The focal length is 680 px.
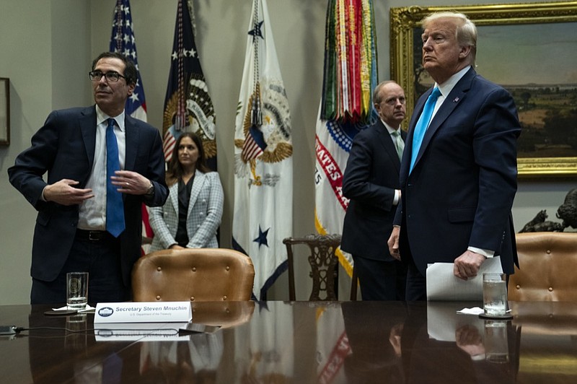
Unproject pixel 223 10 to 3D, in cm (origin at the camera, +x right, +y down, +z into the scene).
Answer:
(-52, -147, 551)

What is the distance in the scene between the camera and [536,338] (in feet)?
4.39

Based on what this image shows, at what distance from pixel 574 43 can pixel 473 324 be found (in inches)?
168

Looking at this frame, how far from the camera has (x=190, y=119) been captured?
201 inches

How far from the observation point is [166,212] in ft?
15.2

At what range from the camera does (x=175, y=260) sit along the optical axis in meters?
2.41

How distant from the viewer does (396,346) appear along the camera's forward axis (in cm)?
126

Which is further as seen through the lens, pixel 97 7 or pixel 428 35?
pixel 97 7

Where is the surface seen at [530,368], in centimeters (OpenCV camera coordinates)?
(38, 27, 105)

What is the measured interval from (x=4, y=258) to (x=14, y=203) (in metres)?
0.40

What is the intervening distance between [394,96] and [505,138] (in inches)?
59.2

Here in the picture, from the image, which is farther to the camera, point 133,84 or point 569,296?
point 133,84

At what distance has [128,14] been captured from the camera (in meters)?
5.26

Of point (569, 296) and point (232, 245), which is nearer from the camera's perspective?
point (569, 296)

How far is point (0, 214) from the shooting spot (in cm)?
483

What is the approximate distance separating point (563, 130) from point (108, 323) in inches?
174

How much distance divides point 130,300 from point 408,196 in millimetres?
1189

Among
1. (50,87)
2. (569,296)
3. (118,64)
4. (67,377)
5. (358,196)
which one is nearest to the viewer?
(67,377)

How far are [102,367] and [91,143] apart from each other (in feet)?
6.00

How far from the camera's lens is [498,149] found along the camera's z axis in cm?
225

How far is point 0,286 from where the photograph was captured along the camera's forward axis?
4852 millimetres

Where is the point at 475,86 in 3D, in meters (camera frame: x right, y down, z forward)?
(0.66, -0.37, 2.38)

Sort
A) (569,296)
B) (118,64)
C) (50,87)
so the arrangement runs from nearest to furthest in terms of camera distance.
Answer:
(569,296) → (118,64) → (50,87)
